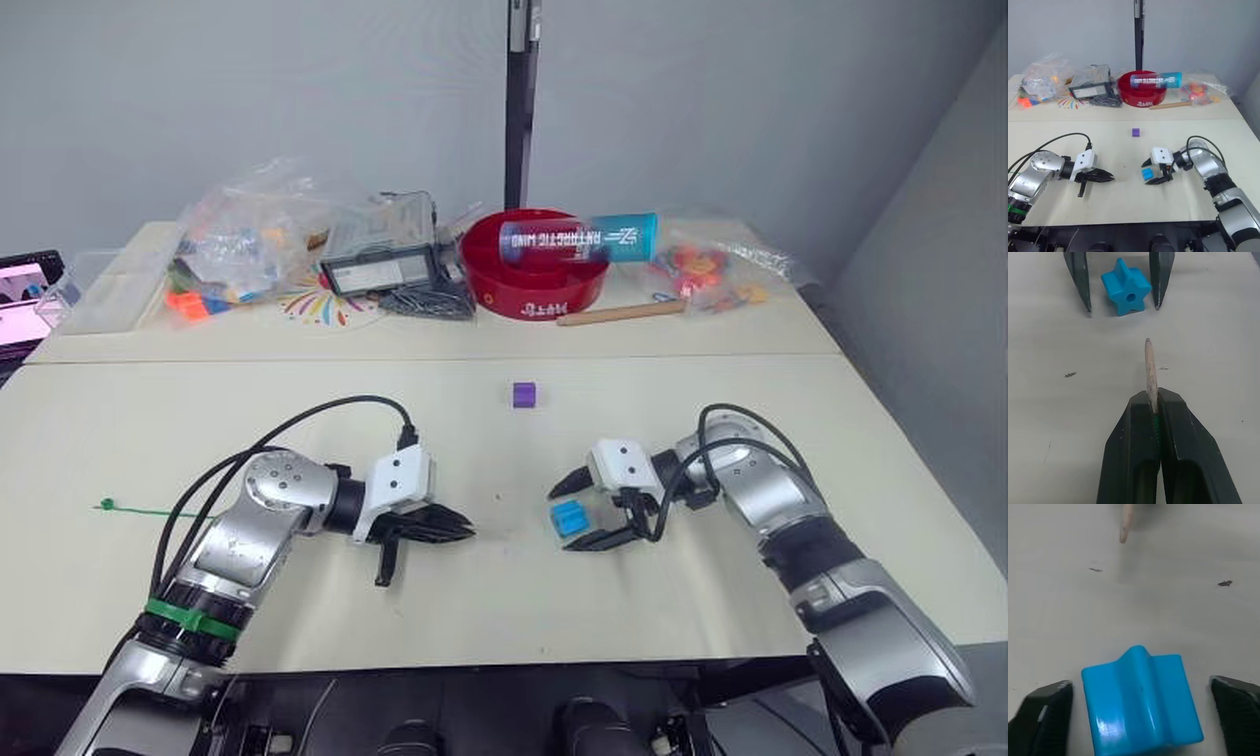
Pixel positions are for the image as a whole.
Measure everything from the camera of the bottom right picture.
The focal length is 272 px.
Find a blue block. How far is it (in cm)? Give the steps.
Pixel: (1139, 700)
Edge pixels: (1125, 652), (1151, 753)
Apparent size = √((1151 − 1125)² + (753 − 652)²) = 104 px
True size ≈ 3.2 cm
Distance from the camera = focal length × true size / apparent size = 272 × 3.2 / 104 = 8.4 cm
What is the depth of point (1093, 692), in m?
0.088
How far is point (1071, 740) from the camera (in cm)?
9.5
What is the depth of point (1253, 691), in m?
0.081
